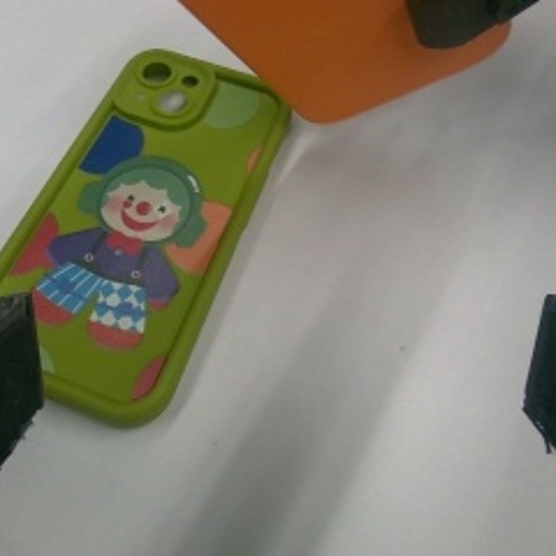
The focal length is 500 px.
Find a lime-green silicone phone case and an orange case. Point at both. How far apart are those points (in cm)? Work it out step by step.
Lime-green silicone phone case: at (121, 246), depth ~ 18.0 cm
Orange case: at (334, 52), depth ~ 15.8 cm
Difference across the image ~ 9.4 cm
Depth difference = 18.0 - 15.8 = 2.2 cm
Total distance = sqrt(difference across the image**2 + depth difference**2) = sqrt(9.4**2 + 2.2**2) = 9.7 cm
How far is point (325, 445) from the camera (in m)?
0.164
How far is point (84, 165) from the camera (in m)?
0.195
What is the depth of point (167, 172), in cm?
19.5
